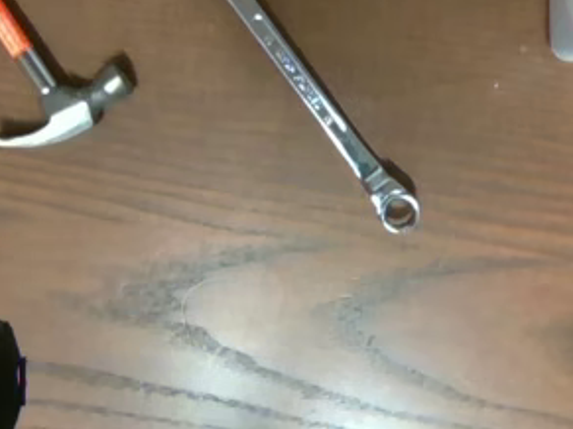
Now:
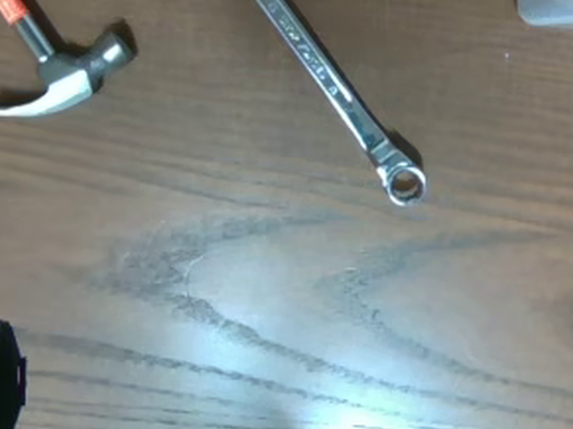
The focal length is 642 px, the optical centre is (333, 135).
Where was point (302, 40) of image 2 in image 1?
[297, 71]
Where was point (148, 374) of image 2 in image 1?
[146, 402]
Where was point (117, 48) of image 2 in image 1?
[117, 80]
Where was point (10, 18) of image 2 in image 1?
[14, 52]
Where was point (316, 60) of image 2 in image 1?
[311, 91]
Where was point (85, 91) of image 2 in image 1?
[86, 122]
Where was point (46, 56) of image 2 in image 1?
[48, 88]
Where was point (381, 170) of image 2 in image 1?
[375, 198]
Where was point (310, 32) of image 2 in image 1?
[305, 64]
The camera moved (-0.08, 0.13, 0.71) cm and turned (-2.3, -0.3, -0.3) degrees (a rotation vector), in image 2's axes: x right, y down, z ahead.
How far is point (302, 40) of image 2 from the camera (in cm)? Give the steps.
Match in image 1: (297, 71)
Lens distortion: small
Without the rotation = (297, 71) rotated by (2.3, 0.3, 0.3) degrees = (301, 45)
Shift in y = 45 - 40 = 5 px, too small to triangulate
Estimated depth ≈ 28.6 cm
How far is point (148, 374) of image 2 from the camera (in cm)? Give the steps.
Match in image 1: (146, 402)
Lens distortion: small
Without the rotation = (146, 402) rotated by (2.3, 0.3, 0.3) degrees = (151, 371)
Shift in x = 151 - 148 = 3 px, too small to triangulate
Estimated depth ≈ 29.4 cm
